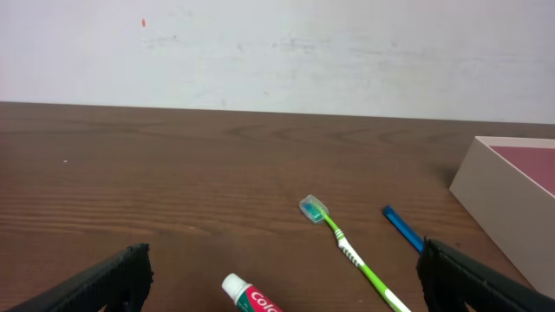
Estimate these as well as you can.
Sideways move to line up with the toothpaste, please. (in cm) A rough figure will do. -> Left by 3 centimetres.
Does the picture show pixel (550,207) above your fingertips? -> Yes.
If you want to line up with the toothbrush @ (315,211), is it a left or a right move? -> Right.
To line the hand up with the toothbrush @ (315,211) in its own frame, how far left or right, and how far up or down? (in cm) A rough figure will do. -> Right by 4 centimetres and down by 14 centimetres.
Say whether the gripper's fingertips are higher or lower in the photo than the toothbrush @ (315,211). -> Lower.
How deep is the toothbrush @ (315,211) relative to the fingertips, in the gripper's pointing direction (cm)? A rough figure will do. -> 21 centimetres.
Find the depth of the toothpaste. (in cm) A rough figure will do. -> 23 centimetres.
